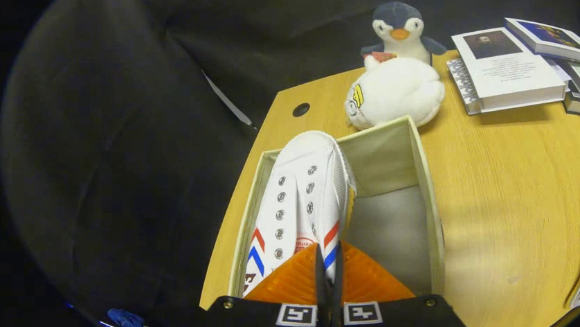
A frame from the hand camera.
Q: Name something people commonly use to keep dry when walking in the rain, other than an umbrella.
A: A raincoat
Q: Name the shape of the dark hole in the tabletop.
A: Round
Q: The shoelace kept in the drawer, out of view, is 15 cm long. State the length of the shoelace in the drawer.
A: The shoelace in the drawer is 15 cm long.
Q: Which of point x=398, y=290 and the wooden table seen at x=503, y=187 is at the front, depth-wise? Answer in a sentence.
A: Point x=398, y=290 is closer to the camera.
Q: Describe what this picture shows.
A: A gripper with orange fingers reaches into an open fabric box holding a white shoe, on a wooden table with plush toys and books nearby.
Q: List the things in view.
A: A white shoe, an open box, a penguin plush, a white plush toy, books, a wooden table and a gripper with orange fingers.
